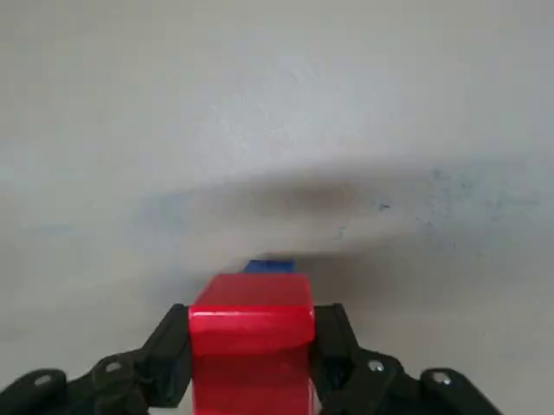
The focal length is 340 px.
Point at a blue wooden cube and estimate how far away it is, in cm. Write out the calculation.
Position in the image: (268, 265)
Edge pixels: (246, 265), (294, 265)
Apparent span = 294 - 246 = 48 px
Real span: about 3.2 cm
Distance = focal length * real span / apparent span = 340 * 3.2 / 48 = 22.7 cm
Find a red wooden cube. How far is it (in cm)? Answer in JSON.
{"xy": [253, 333], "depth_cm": 12.1}
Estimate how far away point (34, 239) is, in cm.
24.4
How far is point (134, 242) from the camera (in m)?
0.239
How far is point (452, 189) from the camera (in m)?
0.219
